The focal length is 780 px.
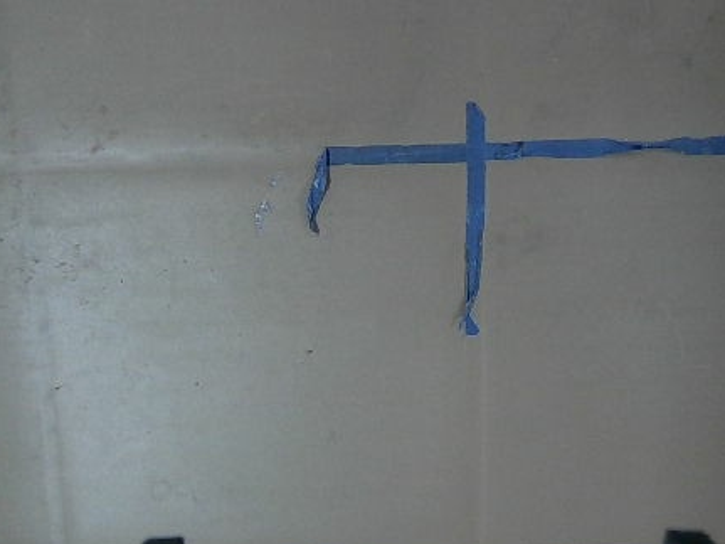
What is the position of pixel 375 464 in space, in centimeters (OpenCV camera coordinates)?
(0.8, 11.2, 45.9)

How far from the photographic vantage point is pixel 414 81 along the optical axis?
1.381 ft

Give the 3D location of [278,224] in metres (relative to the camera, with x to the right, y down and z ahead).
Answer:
(-0.047, -0.026, 0.435)

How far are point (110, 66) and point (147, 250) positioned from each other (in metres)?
0.101

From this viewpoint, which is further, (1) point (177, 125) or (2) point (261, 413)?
(2) point (261, 413)

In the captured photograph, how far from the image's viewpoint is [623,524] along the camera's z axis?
0.463 metres

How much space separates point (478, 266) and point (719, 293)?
136 mm

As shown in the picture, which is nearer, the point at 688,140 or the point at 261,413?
the point at 688,140

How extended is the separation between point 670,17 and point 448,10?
0.117 metres

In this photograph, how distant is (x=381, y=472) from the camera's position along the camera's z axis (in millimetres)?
460

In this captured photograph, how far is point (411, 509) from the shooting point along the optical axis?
0.463 meters

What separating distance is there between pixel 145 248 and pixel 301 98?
12.1 cm

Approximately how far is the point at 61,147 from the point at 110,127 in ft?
0.097

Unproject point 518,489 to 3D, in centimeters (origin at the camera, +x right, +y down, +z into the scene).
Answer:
(9.2, 12.8, 46.0)

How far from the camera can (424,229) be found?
0.435 meters

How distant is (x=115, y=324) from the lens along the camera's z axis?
1.464 ft

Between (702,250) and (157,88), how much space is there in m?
0.312

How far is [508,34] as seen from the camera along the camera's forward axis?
41.6cm

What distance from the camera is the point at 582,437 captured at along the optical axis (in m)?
0.454

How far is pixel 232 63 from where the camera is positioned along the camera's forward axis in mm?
420
